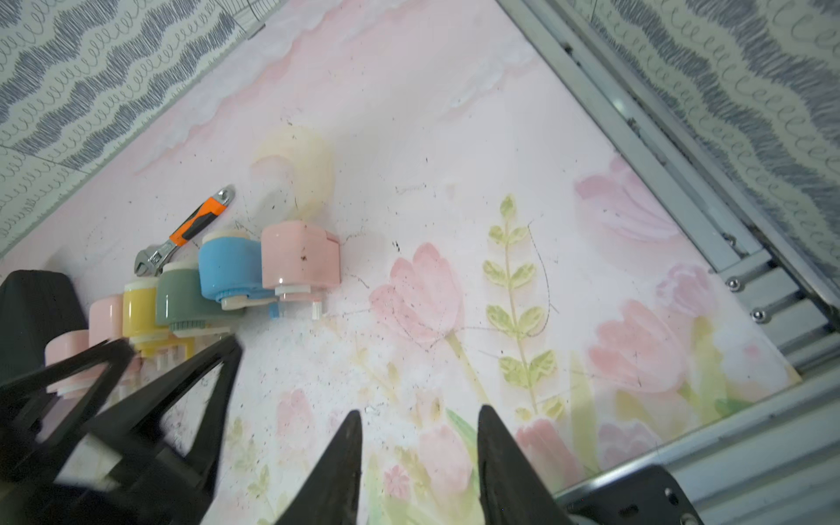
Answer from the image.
- Tell me if the pink pencil sharpener would slide into a 0.04 m opening without touching the sides. (yes/no)
= no
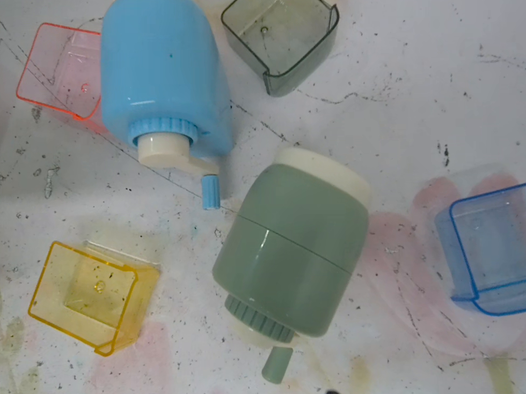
- Tell me if the sage-green plastic sharpener would slide into a 0.03 m opening without touching the sides. (yes/no)
= no
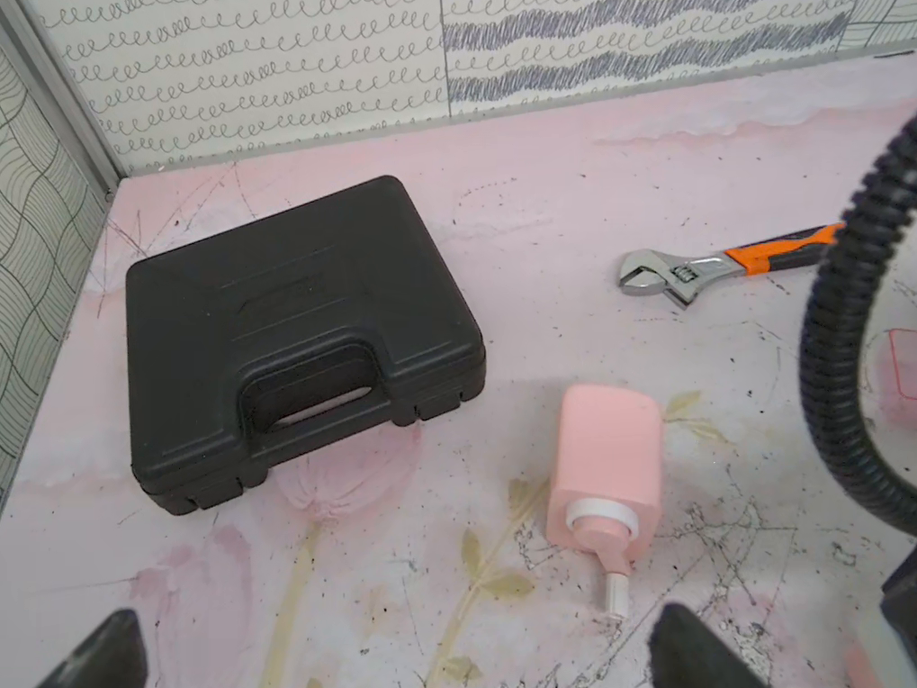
- Tell me if the black case would slide into a 0.1 m opening without touching the sides. (yes/no)
= no
